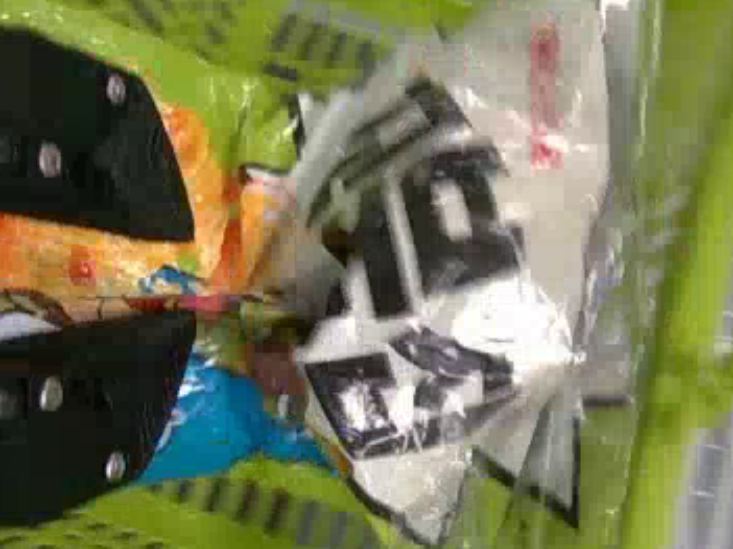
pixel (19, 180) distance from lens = 13 centimetres.
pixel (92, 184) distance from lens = 15 centimetres.
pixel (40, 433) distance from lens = 13 centimetres.
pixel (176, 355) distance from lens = 17 centimetres.
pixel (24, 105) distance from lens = 13 centimetres.
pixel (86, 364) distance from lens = 14 centimetres.
